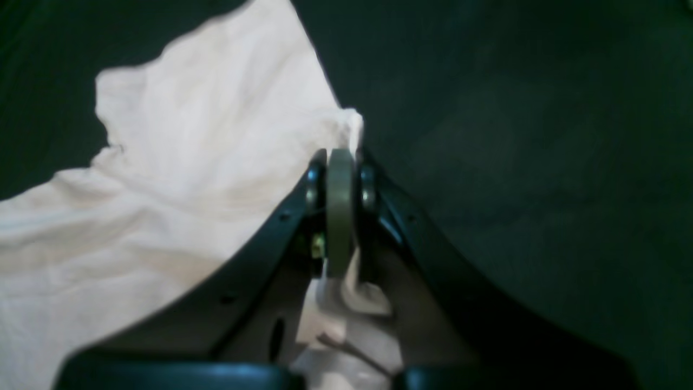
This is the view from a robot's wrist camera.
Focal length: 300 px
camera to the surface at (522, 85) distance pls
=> 17.8 cm
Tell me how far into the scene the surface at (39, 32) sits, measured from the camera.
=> 24.8 cm
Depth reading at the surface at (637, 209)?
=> 16.2 cm
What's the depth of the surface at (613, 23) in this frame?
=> 17.2 cm
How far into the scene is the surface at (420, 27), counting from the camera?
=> 19.4 cm
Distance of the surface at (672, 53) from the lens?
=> 16.5 cm
